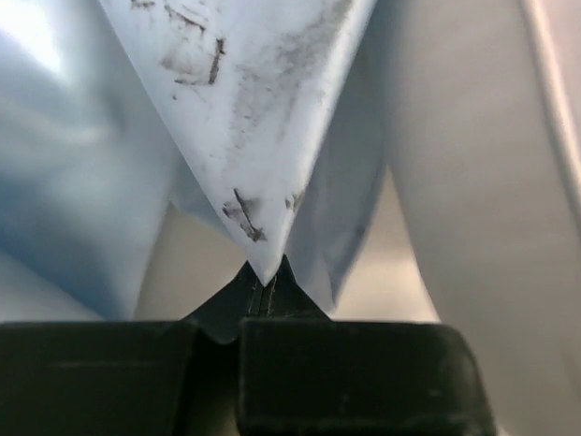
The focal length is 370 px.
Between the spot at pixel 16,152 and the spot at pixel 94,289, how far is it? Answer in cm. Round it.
About 7 cm apart.
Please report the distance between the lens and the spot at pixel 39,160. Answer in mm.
About 136 mm.
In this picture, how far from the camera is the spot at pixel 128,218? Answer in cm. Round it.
Close to 16 cm.
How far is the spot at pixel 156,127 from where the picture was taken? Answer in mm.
About 157 mm from the camera.
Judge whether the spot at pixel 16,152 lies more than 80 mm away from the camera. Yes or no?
yes
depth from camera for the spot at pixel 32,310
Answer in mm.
The camera is 148 mm from the spot at pixel 32,310.
